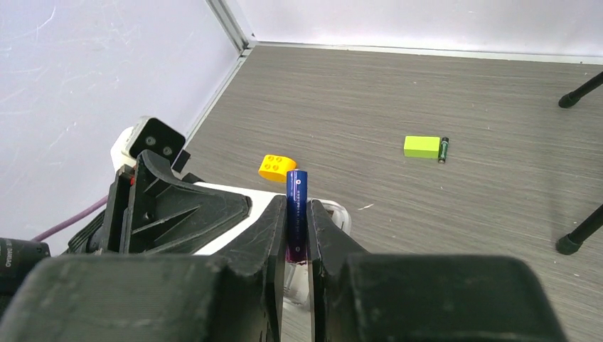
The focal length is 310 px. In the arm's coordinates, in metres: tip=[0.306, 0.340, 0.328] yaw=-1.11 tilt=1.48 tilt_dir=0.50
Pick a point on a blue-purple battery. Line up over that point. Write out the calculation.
Blue-purple battery: pixel (296, 176)
Going straight down, the gripper lands at: (296, 206)
Error right in the picture ~ 0.005 m
Error up in the picture ~ 0.008 m
Picture right, in the arm's axes = (cos(yaw), sin(yaw)) = (cos(-1.11), sin(-1.11)) = (0.445, -0.896)
Picture up, in the arm's axes = (-sin(yaw), cos(yaw)) = (0.896, 0.445)
Move = error right * picture right + error up * picture up = 0.005 * (0.445, -0.896) + 0.008 * (0.896, 0.445) = (0.009, -0.001) m
Goal = tip + move = (0.306, 0.340) + (0.009, -0.001) = (0.315, 0.339) m
Distance to move = sqrt(0.009**2 + (-0.001)**2) = 0.009 m
Already lined up (within 0.02 m)? 0.009 < 0.02, so yes
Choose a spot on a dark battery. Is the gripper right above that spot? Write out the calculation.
Dark battery: pixel (442, 153)
Going straight down, the gripper lands at: (296, 206)
Error right in the picture ~ 0.119 m
Error up in the picture ~ 0.215 m
Picture right, in the arm's axes = (cos(yaw), sin(yaw)) = (cos(-1.11), sin(-1.11)) = (0.445, -0.896)
Picture up, in the arm's axes = (-sin(yaw), cos(yaw)) = (0.896, 0.445)
Move = error right * picture right + error up * picture up = 0.119 * (0.445, -0.896) + 0.215 * (0.896, 0.445) = (0.246, -0.011) m
Goal = tip + move = (0.306, 0.340) + (0.246, -0.011) = (0.552, 0.329) m
Distance to move = sqrt(0.246**2 + (-0.011)**2) = 0.246 m
Lined up (within 0.02 m)? 0.246 >= 0.02, so no
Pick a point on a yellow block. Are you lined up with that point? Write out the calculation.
Yellow block: pixel (277, 165)
Going straight down, the gripper lands at: (296, 206)
Error right in the picture ~ -0.139 m
Error up in the picture ~ 0.229 m
Picture right, in the arm's axes = (cos(yaw), sin(yaw)) = (cos(-1.11), sin(-1.11)) = (0.445, -0.896)
Picture up, in the arm's axes = (-sin(yaw), cos(yaw)) = (0.896, 0.445)
Move = error right * picture right + error up * picture up = -0.139 * (0.445, -0.896) + 0.229 * (0.896, 0.445) = (0.143, 0.226) m
Goal = tip + move = (0.306, 0.340) + (0.143, 0.226) = (0.449, 0.566) m
Distance to move = sqrt(0.143**2 + 0.226**2) = 0.267 m
Lined up (within 0.02 m)? 0.267 >= 0.02, so no
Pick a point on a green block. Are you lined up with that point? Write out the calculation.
Green block: pixel (422, 146)
Going straight down, the gripper lands at: (296, 206)
Error right in the picture ~ 0.091 m
Error up in the picture ~ 0.224 m
Picture right, in the arm's axes = (cos(yaw), sin(yaw)) = (cos(-1.11), sin(-1.11)) = (0.445, -0.896)
Picture up, in the arm's axes = (-sin(yaw), cos(yaw)) = (0.896, 0.445)
Move = error right * picture right + error up * picture up = 0.091 * (0.445, -0.896) + 0.224 * (0.896, 0.445) = (0.241, 0.018) m
Goal = tip + move = (0.306, 0.340) + (0.241, 0.018) = (0.547, 0.358) m
Distance to move = sqrt(0.241**2 + 0.018**2) = 0.242 m
Lined up (within 0.02 m)? 0.242 >= 0.02, so no
